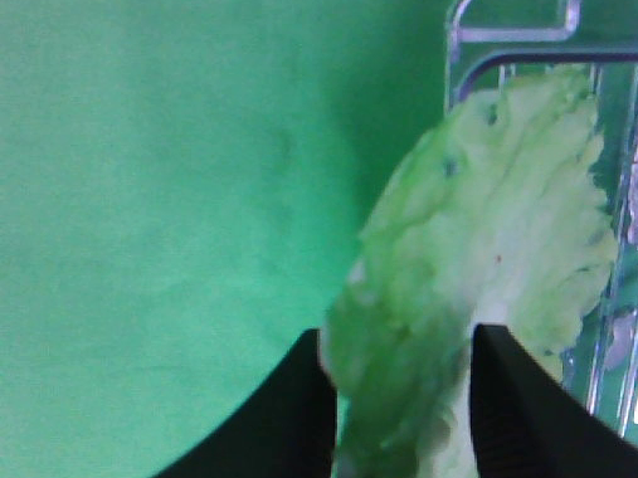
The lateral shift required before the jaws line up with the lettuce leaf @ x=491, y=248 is 1.8cm right.
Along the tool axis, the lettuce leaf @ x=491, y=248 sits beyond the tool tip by 0.8cm.
